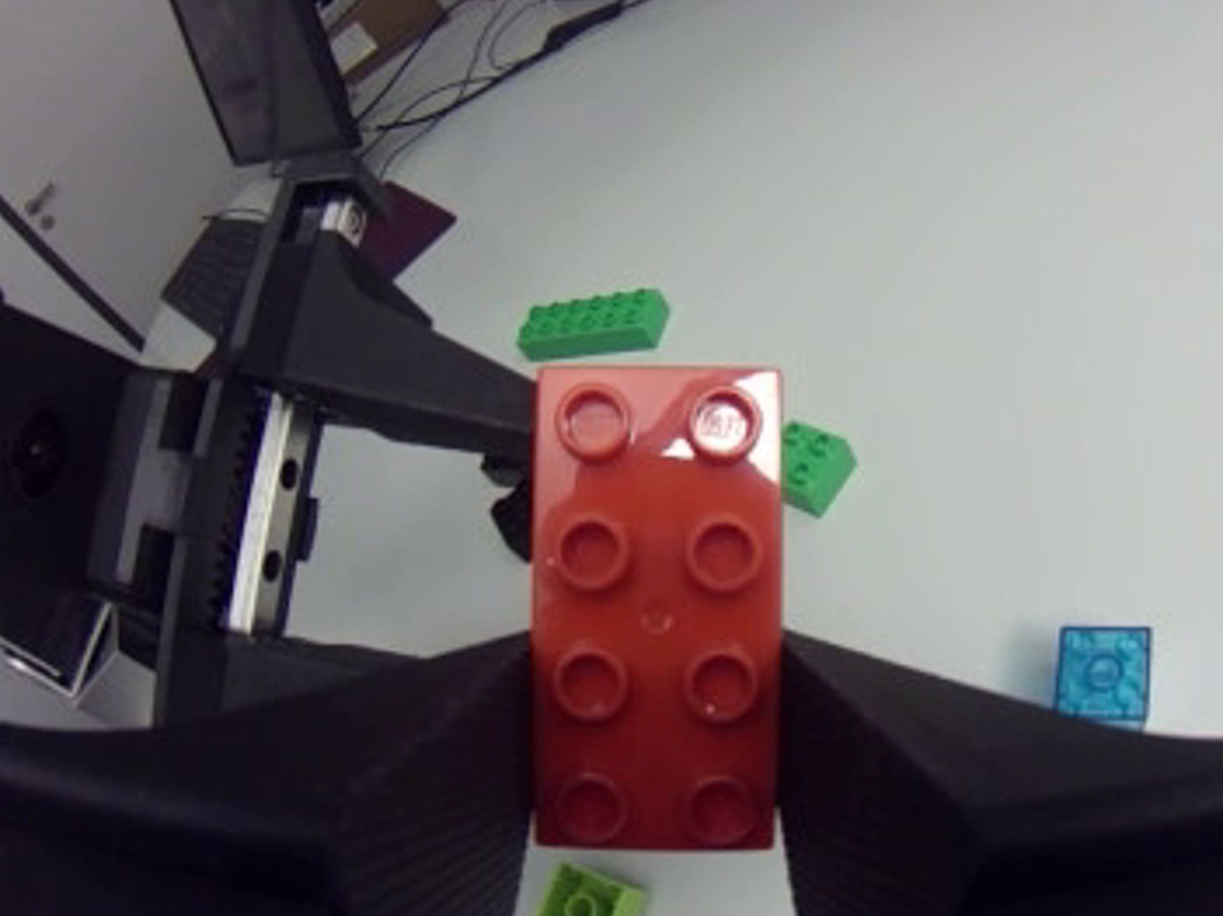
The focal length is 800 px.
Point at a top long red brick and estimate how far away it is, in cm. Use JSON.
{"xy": [656, 600], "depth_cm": 9.5}
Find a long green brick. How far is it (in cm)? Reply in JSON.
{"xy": [597, 315], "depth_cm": 46.9}
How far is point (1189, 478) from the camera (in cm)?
26.7
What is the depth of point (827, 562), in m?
0.326
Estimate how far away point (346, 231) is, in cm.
16.7
